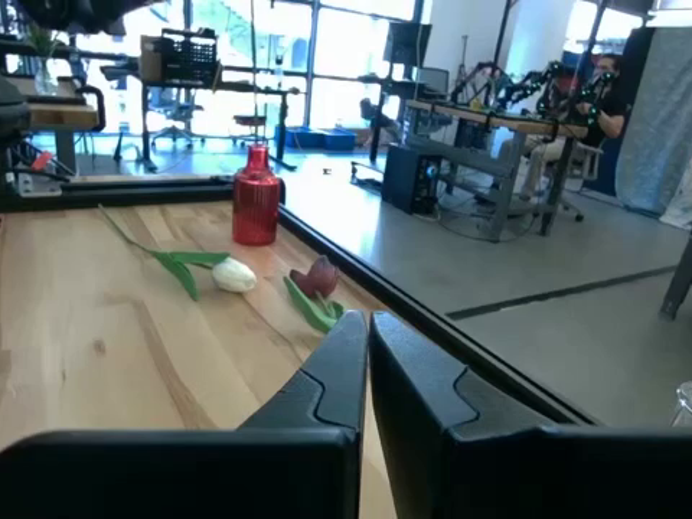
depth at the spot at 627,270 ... 3.1 meters.
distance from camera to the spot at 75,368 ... 0.3 meters.
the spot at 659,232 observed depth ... 4.1 meters.
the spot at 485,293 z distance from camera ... 2.5 meters.
